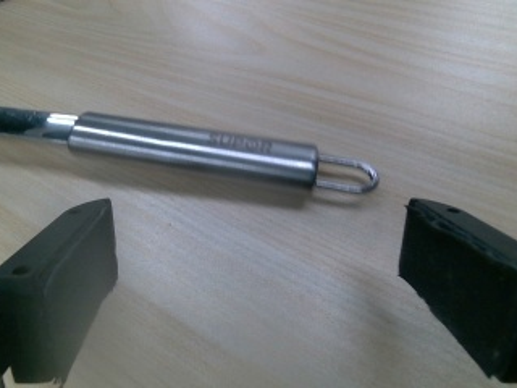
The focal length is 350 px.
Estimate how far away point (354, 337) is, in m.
0.112
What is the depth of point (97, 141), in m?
0.150
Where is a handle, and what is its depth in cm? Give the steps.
Location: (278, 160)
Endpoints: (71, 131), (376, 176)
Span in the image = sqrt((376 - 71)^2 + (176 - 131)^2) = 308 px
Physical span ≈ 12.8 cm
Distance from the camera = focal length * physical span / span in the image = 350 * 12.8 / 308 = 14.5 cm
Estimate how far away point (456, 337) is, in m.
0.077
